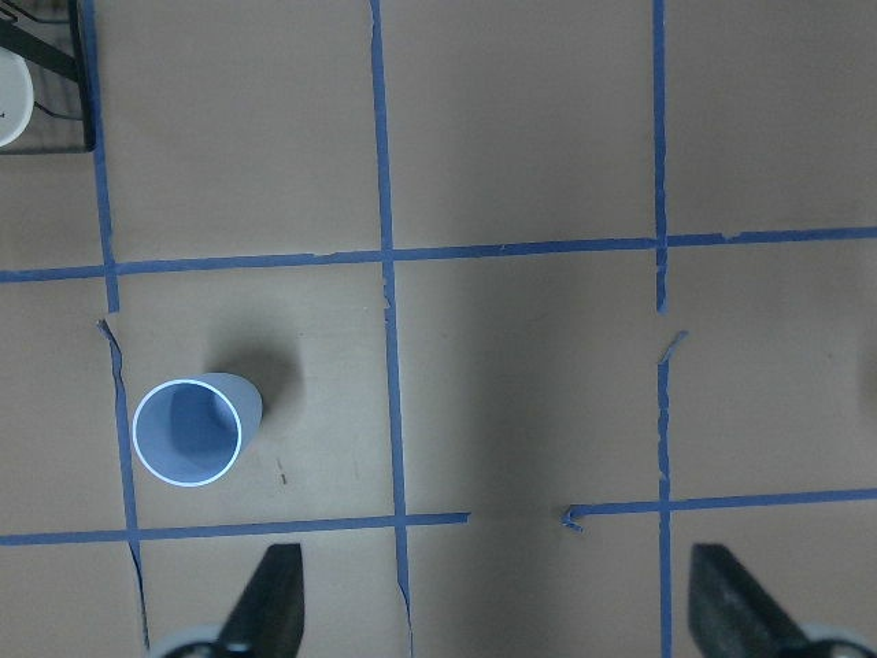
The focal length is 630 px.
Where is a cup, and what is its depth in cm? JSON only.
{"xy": [196, 421], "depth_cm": 54.9}
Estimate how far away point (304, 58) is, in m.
0.539
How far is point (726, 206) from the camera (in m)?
0.557
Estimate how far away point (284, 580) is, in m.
0.131
